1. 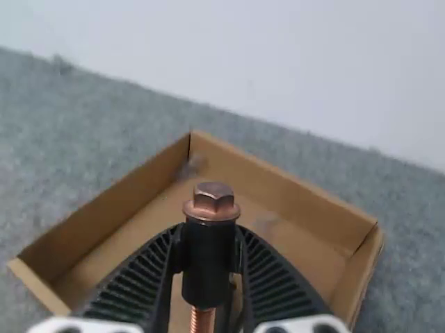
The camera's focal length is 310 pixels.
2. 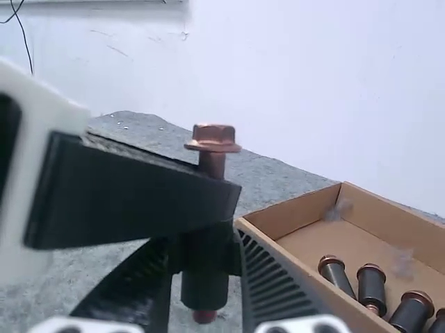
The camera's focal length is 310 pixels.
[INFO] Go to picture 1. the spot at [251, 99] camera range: 34.9 centimeters
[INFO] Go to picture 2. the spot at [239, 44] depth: 50.4 centimeters
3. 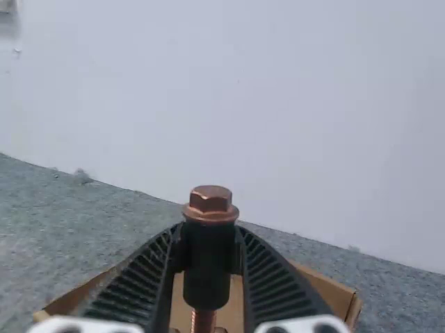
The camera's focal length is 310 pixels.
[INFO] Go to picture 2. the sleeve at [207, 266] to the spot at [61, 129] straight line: 7.6 centimeters
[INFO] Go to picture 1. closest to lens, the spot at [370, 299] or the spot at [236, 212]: the spot at [236, 212]
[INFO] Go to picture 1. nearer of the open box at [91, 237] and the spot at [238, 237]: the spot at [238, 237]
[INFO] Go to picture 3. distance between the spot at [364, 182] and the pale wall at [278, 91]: 14.2 centimeters
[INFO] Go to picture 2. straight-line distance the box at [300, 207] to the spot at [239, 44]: 31.1 centimeters
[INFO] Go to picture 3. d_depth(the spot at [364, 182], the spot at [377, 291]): 4.9 centimeters
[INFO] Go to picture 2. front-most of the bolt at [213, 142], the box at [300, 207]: the bolt
